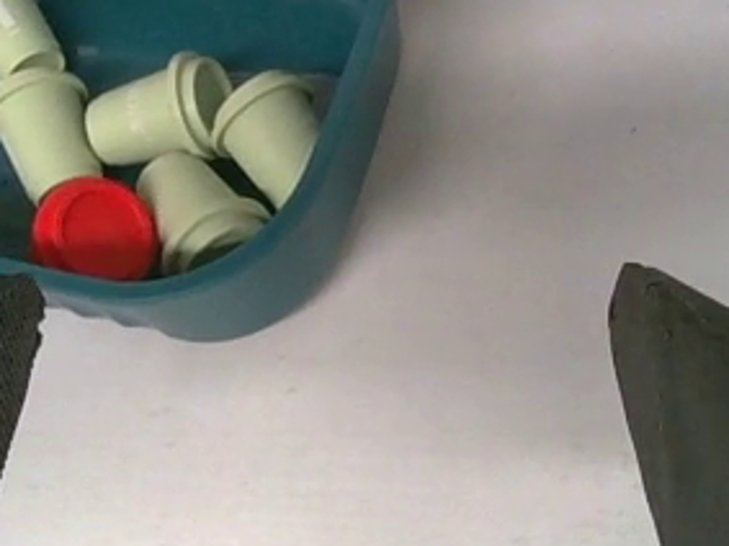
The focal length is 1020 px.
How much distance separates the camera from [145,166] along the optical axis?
0.34 metres

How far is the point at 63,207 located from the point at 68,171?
4.0 centimetres

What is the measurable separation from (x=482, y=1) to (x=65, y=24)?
0.528 feet

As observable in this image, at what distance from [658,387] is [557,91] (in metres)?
0.21

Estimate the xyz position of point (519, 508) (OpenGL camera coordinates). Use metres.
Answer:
(0.041, -0.063, -0.281)

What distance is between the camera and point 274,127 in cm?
30.8

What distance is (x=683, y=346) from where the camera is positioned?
0.12 meters

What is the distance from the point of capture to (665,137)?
31.8cm

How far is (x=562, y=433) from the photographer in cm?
28.7

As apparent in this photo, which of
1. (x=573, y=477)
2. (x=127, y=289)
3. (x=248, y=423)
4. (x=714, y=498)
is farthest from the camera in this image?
(x=248, y=423)

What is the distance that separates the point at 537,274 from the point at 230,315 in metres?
0.09

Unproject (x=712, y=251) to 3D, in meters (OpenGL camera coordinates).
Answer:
(0.101, 0.007, -0.300)

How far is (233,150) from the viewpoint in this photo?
1.039 ft

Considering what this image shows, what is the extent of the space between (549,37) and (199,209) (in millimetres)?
135

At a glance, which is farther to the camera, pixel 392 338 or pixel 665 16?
pixel 665 16

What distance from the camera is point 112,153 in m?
0.33

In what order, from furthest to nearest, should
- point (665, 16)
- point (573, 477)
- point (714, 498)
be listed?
point (665, 16) > point (573, 477) > point (714, 498)

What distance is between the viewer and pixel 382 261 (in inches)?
12.54

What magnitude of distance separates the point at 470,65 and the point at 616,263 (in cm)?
8.7

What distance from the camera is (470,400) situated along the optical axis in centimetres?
29.6

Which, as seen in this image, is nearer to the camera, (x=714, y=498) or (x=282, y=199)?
(x=714, y=498)

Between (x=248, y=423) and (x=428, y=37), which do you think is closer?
(x=248, y=423)

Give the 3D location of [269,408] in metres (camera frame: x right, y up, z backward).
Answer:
(-0.029, -0.040, -0.306)
